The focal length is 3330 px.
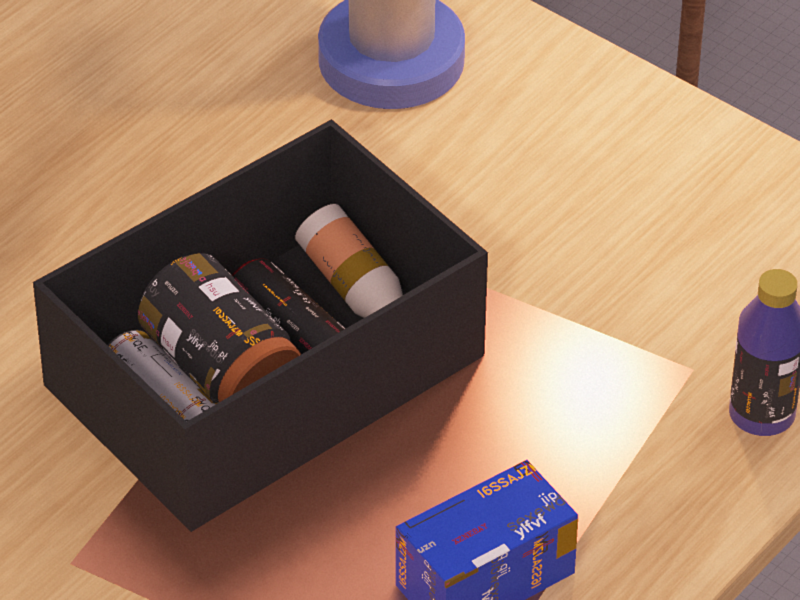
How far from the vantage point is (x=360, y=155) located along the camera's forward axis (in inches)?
107.33

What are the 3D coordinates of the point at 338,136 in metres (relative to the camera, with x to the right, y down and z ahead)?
(-0.051, -0.135, 2.741)

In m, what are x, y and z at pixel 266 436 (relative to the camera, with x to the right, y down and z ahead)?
(-0.104, 0.106, 2.587)

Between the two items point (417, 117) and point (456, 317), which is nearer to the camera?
point (456, 317)

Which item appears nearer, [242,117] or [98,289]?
[98,289]

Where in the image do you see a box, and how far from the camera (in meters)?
[489, 541], 2.497 meters

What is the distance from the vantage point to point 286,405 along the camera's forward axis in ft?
8.46

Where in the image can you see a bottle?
(348, 260)

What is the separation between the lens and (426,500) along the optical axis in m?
2.62

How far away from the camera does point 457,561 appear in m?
2.48

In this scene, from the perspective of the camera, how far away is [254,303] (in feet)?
8.57

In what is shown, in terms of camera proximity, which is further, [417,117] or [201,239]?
[417,117]

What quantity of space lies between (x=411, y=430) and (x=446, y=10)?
475 millimetres

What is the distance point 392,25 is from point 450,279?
0.35 m

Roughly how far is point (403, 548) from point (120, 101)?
613 millimetres

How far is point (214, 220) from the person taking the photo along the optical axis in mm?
2715

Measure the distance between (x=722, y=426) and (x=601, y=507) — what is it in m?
0.13

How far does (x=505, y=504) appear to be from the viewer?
2523 mm

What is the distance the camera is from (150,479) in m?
2.61
